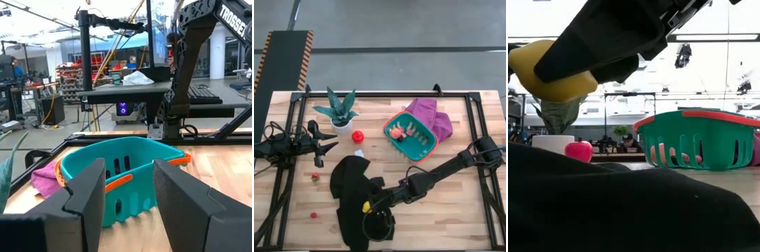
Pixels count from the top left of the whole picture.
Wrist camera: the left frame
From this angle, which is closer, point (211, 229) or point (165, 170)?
point (211, 229)

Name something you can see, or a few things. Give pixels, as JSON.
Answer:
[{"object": "tupperware", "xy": [114, 174]}]

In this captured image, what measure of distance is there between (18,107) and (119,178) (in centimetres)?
394.1

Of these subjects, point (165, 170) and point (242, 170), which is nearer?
point (165, 170)

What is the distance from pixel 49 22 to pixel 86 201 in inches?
210.37

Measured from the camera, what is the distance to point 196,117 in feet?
2.836

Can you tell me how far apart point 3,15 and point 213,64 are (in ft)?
13.961

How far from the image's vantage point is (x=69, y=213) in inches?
2.22

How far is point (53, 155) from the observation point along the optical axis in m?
0.664

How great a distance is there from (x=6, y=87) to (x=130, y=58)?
2.413 metres

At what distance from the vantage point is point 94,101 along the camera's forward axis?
1087mm

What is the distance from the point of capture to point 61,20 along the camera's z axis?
463.2cm

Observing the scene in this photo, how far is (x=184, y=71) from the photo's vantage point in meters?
0.609

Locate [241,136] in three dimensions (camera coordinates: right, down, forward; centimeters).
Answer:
(35.4, 3.2, 72.2)

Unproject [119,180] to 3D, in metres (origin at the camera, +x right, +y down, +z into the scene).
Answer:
(-0.010, 0.081, 0.332)

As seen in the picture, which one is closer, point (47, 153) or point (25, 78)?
point (47, 153)

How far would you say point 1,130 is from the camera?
3.533 meters

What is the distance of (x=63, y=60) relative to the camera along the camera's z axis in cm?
492.6
